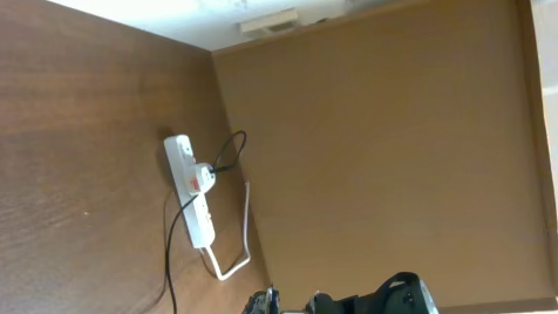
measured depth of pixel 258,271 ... 1037 millimetres
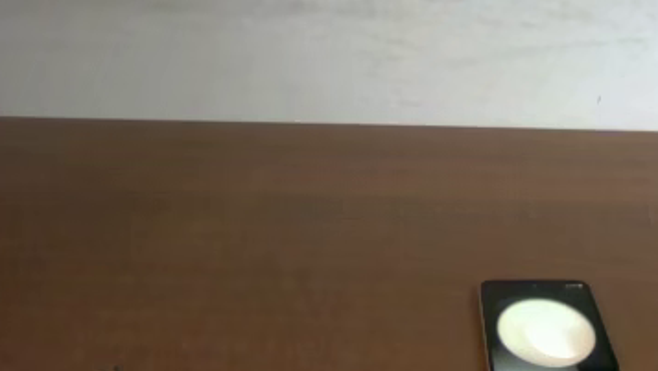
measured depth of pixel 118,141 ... 628 millimetres
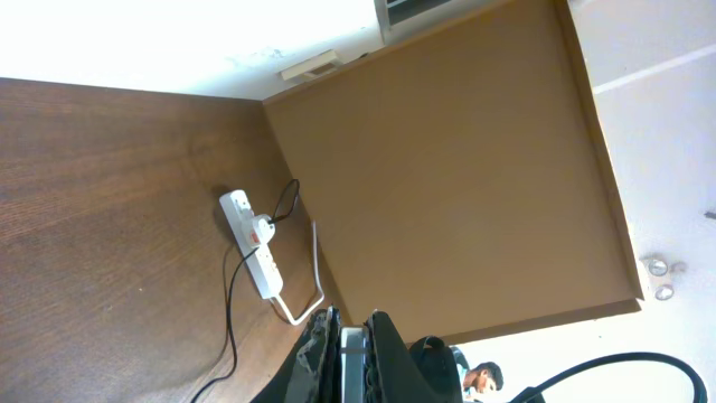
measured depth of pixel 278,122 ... 1016 millimetres
